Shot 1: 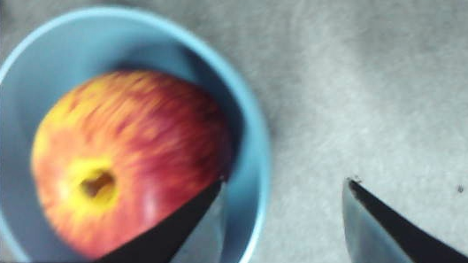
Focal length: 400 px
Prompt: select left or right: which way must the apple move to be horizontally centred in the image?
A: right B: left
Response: A

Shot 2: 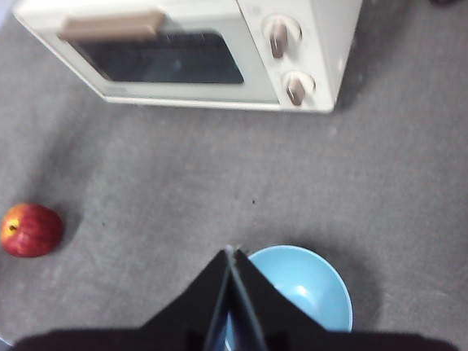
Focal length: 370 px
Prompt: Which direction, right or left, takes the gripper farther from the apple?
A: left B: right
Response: B

